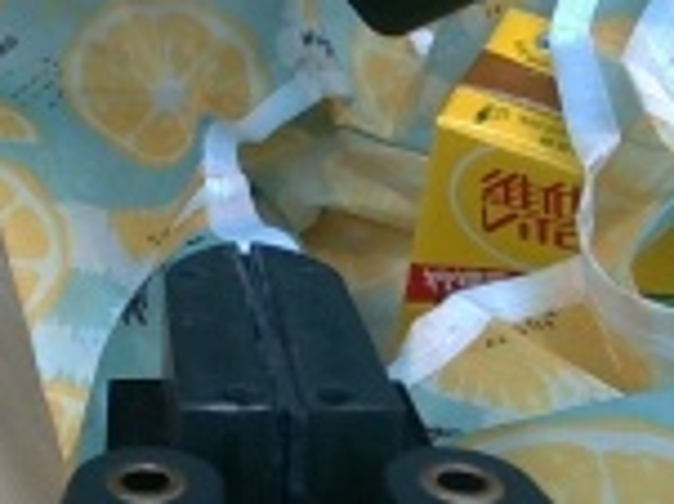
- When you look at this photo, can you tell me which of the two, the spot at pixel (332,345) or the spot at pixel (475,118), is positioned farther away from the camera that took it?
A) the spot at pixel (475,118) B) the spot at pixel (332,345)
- A)
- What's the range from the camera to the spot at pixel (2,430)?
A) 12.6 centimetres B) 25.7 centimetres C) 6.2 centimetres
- B)
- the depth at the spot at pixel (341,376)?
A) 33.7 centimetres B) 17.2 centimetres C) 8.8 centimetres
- C)
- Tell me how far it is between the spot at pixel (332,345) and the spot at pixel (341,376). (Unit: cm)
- 0.6 centimetres
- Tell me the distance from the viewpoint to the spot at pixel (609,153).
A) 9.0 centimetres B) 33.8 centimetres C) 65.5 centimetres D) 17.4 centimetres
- D)
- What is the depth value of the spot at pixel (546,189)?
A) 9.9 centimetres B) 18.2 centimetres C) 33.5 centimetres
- B)
